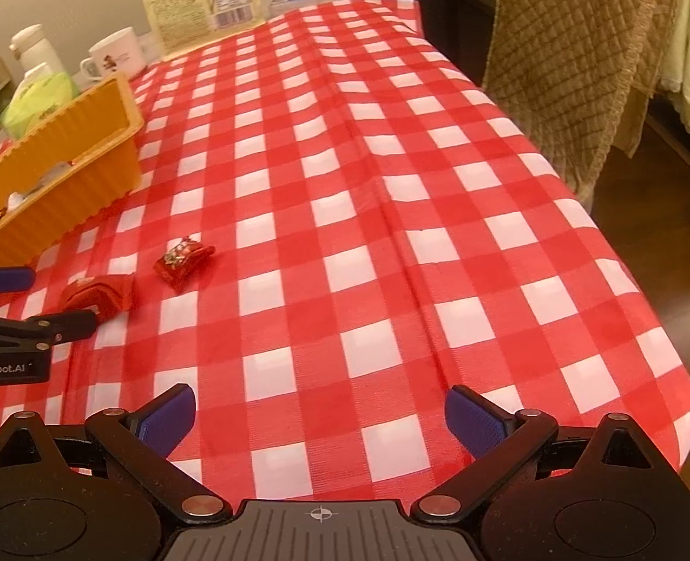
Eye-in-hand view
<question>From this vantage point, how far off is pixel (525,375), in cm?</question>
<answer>around 19cm</answer>
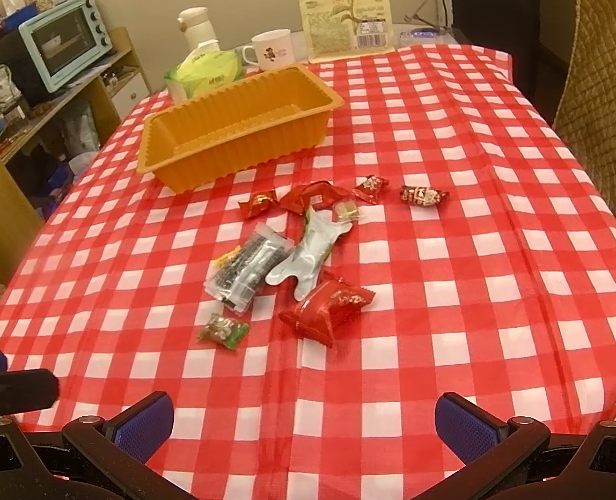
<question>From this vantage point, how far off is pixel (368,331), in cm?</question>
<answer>around 32cm</answer>
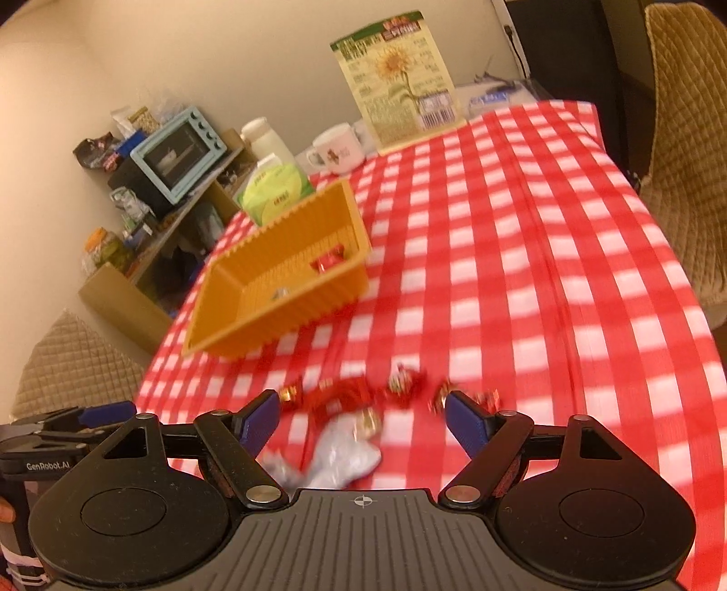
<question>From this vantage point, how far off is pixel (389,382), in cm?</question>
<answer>around 29cm</answer>
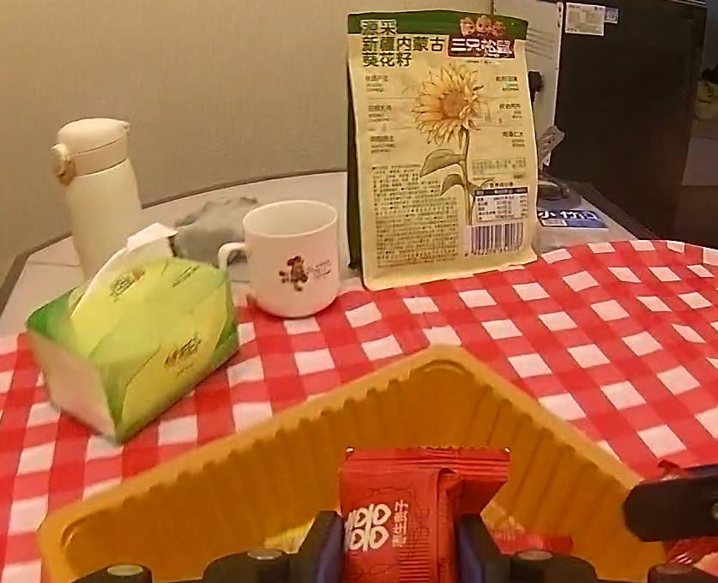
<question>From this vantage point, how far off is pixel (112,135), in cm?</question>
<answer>around 51cm</answer>
